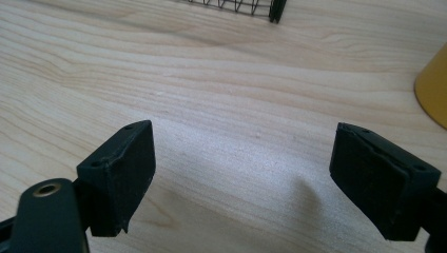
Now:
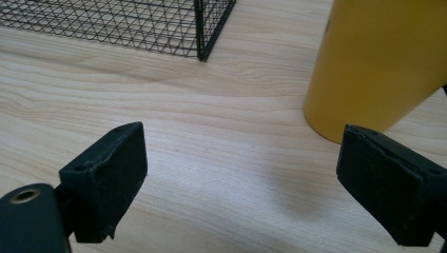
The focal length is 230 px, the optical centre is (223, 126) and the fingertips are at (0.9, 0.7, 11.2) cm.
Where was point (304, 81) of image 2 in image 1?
[408, 54]
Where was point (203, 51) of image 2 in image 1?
[277, 9]
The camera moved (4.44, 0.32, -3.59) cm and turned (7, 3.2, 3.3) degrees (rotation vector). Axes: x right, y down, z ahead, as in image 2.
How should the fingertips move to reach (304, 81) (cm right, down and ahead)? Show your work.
Match in image 1: (408, 54)
Lens distortion: small
Corrected for the turn = (408, 54) rotated by (-7, -3.2, -3.3) degrees = (379, 77)
Disparity in x = 379 - 304 = 75 px
Pixels from centre = 379 - 223 = 156 px
Depth = (focal length · move right - pixels from centre · move ahead) / disparity = (230 · 4.44 - 156 · (-3.59)) / 75 = (1021.2 - (-560.04)) / 75 = 1581.24 / 75 = 21.1 cm
Right of the camera = (x - centre x) · depth / focal length = (304 - 223) · 21.1 / 230 = 7.4 cm
Down from the camera = (y - centre y) · depth / focal length = (81 - 126) · 21.1 / 230 = -4.1 cm
Offset = (right, down, depth) - fingertips = (7.4, -4.1, 21.1) - (0.9, 0.7, 11.2) = (6.5, -4.8, 9.9) cm
Is that point where the fingertips would close? no
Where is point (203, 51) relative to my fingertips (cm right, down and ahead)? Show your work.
Match in image 1: (277, 9)
Lens distortion: small
Corrected for the turn = (277, 9) rotated by (-7, -3.2, -3.3) degrees = (256, 41)
Disparity in x = 256 - 203 = 53 px
Pixels from centre = 256 - 223 = 33 px
Depth = (focal length · move right - pixels from centre · move ahead) / disparity = (230 · 4.44 - 33 · (-3.59)) / 53 = (1021.2 - (-118.47)) / 53 = 1139.67 / 53 = 21.5 cm
Right of the camera = (x - centre x) · depth / focal length = (203 - 223) · 21.5 / 230 = -1.9 cm
Down from the camera = (y - centre y) · depth / focal length = (51 - 126) · 21.5 / 230 = -7.0 cm
Offset = (right, down, depth) - fingertips = (-1.9, -7.0, 21.5) - (0.9, 0.7, 11.2) = (-2.8, -7.7, 10.3) cm
Is that point where the fingertips would close? no
